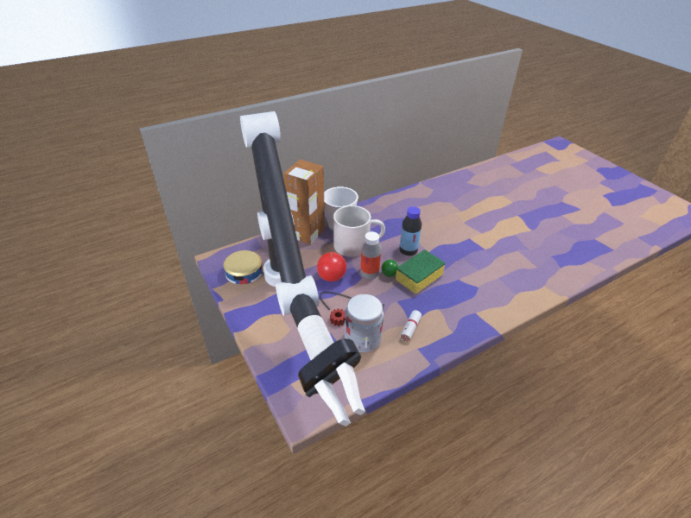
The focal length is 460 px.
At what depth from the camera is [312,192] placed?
41.46 inches

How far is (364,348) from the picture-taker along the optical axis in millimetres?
883

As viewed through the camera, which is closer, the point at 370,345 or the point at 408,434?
the point at 370,345

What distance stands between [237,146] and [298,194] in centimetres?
33.5

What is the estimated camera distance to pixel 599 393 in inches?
66.58

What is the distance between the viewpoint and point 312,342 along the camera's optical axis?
723mm

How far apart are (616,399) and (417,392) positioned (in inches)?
28.37

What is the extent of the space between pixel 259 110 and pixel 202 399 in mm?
1032

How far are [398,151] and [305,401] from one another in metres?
1.04

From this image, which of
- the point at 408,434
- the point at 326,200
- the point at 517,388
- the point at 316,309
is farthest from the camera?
the point at 517,388

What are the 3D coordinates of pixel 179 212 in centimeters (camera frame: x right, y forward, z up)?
(-47.1, 130.5, 13.1)

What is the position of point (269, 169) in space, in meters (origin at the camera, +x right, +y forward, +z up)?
(-0.139, 0.839, 0.163)

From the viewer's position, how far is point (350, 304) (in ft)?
2.83

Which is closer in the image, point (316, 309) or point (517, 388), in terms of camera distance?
point (316, 309)

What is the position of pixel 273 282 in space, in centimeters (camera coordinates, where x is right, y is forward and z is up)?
(-15.9, 101.7, -5.2)

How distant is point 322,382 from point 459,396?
1.13 m

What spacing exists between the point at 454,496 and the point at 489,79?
1.39 metres

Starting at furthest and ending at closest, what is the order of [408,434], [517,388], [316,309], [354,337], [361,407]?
1. [517,388]
2. [408,434]
3. [354,337]
4. [316,309]
5. [361,407]

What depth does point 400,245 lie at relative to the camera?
1.12 meters

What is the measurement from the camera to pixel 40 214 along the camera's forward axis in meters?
2.46

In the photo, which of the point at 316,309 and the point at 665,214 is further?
the point at 665,214

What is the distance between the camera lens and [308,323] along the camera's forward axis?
29.44 inches

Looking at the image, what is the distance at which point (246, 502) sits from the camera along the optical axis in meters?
1.40
